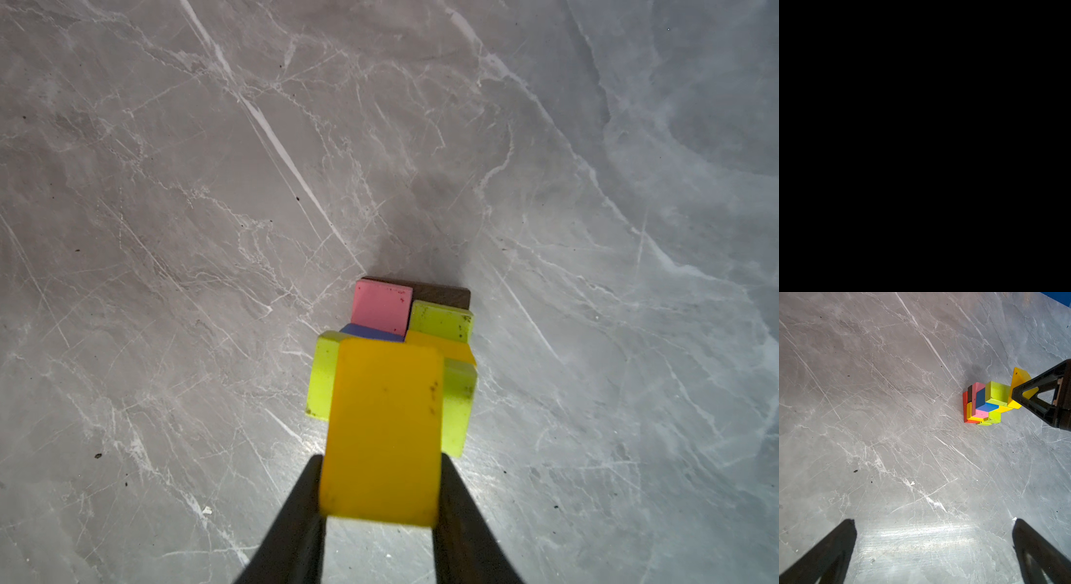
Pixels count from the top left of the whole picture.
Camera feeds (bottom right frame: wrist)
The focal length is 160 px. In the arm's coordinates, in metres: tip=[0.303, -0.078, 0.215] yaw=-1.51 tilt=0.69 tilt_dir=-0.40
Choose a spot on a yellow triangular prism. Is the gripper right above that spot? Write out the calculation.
Yellow triangular prism: pixel (1018, 379)
Spot straight below the gripper: (892, 484)
Gap right in the image ≈ 0.167 m
Gap up in the image ≈ 0.149 m
Image right, in the arm's axes = (cos(yaw), sin(yaw)) = (cos(-1.51), sin(-1.51)) = (0.061, -0.998)
Image up, in the arm's axes = (-sin(yaw), cos(yaw)) = (0.998, 0.061)
Move = gap right × image right + gap up × image up = 0.167 × (0.061, -0.998) + 0.149 × (0.998, 0.061) = (0.159, -0.158) m
New position = tip + move = (0.303, -0.078) + (0.159, -0.158) = (0.462, -0.236) m
Length of the move = √(0.159² + (-0.158)²) = 0.224 m
Lined up (within 0.02 m)? 0.224 ≥ 0.02, so no
